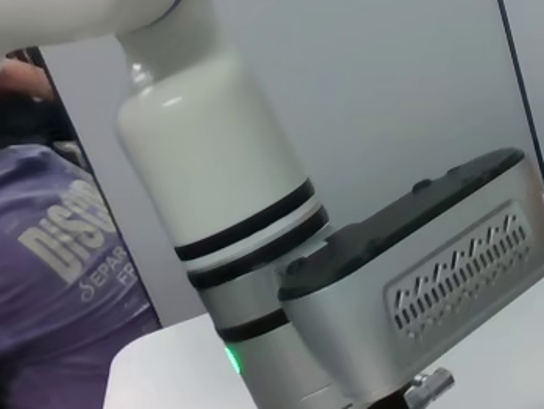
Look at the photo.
The point at (432, 77) lies at roughly 81.8 cm from the camera.
Out of the point at (50, 256) and the point at (490, 99), closest to the camera is the point at (490, 99).
From where the picture was taken, the point at (19, 372) is about 127.4 cm away.
